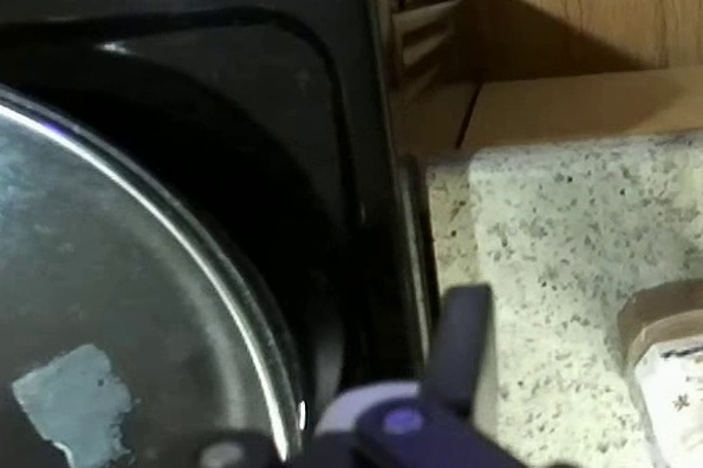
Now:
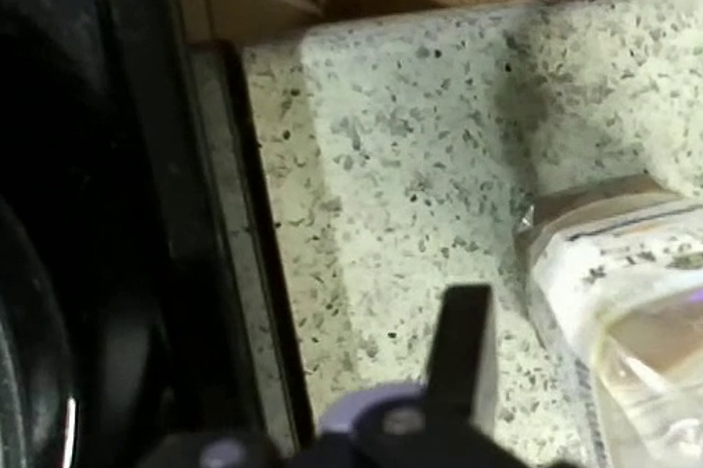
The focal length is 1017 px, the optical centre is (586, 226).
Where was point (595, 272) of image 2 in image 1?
[682, 399]
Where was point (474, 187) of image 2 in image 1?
[590, 279]
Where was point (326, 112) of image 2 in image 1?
[484, 219]
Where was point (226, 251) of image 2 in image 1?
[415, 331]
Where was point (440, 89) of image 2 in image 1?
[569, 205]
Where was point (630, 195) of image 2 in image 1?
out of view
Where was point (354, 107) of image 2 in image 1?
[504, 215]
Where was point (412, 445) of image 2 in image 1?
on the gripper
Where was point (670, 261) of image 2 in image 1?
out of view
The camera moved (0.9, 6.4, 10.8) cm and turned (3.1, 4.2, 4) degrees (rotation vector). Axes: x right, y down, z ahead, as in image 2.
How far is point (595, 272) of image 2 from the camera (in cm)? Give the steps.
Match in image 1: (682, 399)
Lens distortion: small
With the camera's turn undone = (682, 399) rotated by (-3.1, -4.2, -4) degrees = (622, 451)
Shift in y = 451 − 272 = 179 px
Pixels from centre = 451 − 226 = 225 px
Depth = (focal length × move down − pixels from centre × move ahead) / shift = (1017 × 6.4 − 225 × 10.8) / 179 = (6508.8 − 2430) / 179 = 4078.8 / 179 = 22.8 cm
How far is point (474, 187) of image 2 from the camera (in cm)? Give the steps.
Match in image 1: (590, 279)
Lens distortion: small
With the camera's turn undone = (590, 279) rotated by (-3.1, -4.2, -4) degrees = (521, 337)
Shift in y = 337 − 187 = 150 px
Pixels from centre = 337 − 226 = 111 px
Depth = (focal length × move down − pixels from centre × move ahead) / shift = (1017 × 6.4 − 111 × 10.8) / 150 = (6508.8 − 1198.8) / 150 = 5310 / 150 = 35.4 cm
